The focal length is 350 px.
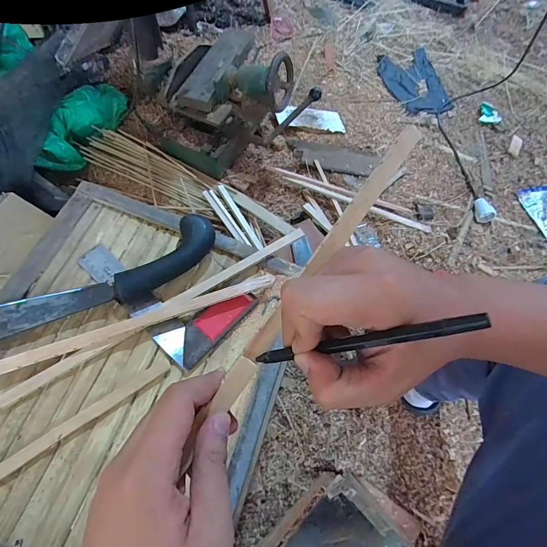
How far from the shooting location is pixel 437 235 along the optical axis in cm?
94.0

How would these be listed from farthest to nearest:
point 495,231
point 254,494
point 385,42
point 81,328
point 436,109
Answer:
point 385,42 → point 436,109 → point 495,231 → point 254,494 → point 81,328

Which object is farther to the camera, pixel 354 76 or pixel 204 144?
pixel 354 76

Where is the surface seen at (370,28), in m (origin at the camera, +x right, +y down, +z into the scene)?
(0.374, -0.939, 1.337)

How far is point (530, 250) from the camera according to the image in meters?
0.93

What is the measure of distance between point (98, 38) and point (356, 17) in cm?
99.6

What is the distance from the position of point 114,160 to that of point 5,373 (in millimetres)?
662

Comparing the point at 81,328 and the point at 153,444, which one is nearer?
the point at 153,444

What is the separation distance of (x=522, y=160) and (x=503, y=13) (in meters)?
0.85

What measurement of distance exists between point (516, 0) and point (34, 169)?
2.01 metres

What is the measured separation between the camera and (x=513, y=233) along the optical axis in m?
0.95

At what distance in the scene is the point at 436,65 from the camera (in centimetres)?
124.2

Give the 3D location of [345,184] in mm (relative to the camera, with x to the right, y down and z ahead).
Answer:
(209, -258, 1008)

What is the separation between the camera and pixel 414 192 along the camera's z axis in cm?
101.1

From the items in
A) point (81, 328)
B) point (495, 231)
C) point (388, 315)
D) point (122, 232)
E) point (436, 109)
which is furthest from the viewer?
point (436, 109)

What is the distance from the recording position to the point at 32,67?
0.79m

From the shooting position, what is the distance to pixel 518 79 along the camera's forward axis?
1.23 meters

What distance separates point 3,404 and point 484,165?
124.6 cm

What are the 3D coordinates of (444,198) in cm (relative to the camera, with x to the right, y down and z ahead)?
(49.5, -21.6, 100.9)

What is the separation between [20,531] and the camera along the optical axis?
320 millimetres

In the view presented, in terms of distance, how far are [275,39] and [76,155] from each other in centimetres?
81.7

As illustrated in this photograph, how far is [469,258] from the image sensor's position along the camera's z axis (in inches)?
36.08

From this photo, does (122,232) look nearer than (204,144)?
Yes
